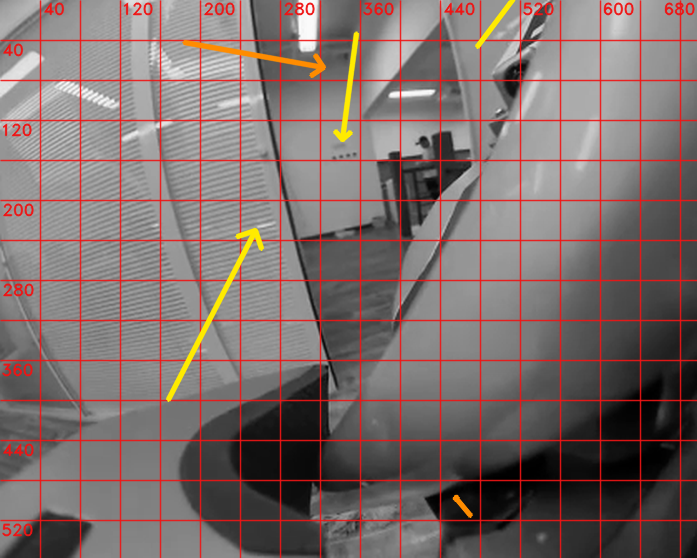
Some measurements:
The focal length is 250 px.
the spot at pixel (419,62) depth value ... 2.14 m
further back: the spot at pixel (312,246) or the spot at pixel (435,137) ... The spot at pixel (312,246)
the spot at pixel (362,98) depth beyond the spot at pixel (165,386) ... 2.84 m
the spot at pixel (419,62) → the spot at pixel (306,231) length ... 3.42 m
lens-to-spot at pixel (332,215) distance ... 4.75 m
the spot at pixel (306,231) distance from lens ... 4.75 m
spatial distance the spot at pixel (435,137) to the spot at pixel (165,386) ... 2.85 m
